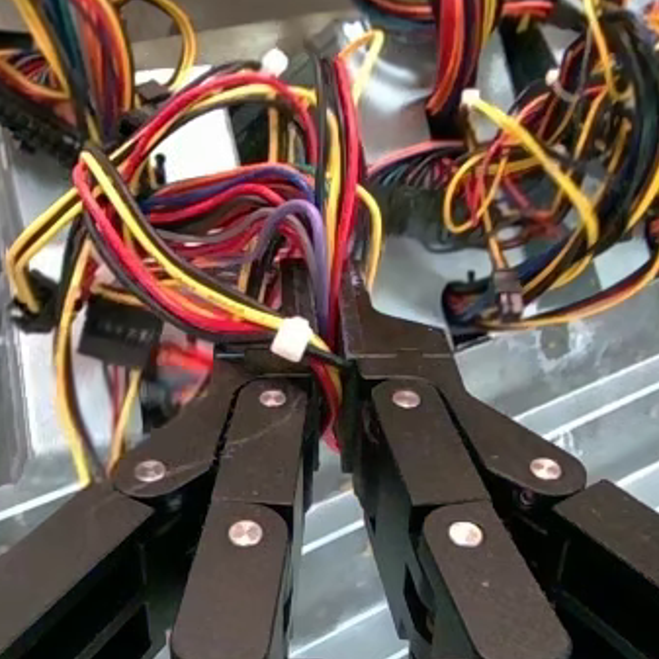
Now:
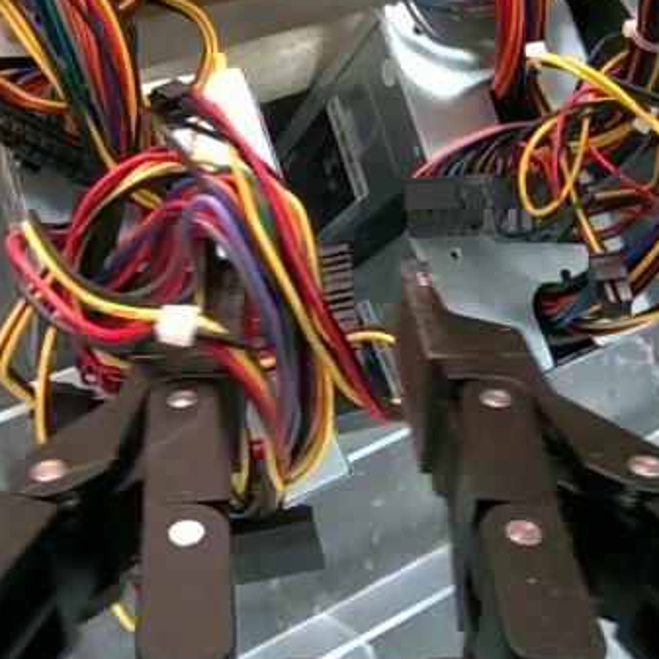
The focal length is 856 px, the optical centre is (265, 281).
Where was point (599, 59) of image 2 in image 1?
[523, 100]
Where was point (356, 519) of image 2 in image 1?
hidden
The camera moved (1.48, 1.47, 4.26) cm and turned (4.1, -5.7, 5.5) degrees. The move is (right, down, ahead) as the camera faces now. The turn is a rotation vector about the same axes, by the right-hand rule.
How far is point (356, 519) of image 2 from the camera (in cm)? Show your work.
Match in image 1: hidden, so can't triangulate
Estimated depth: about 43.5 cm
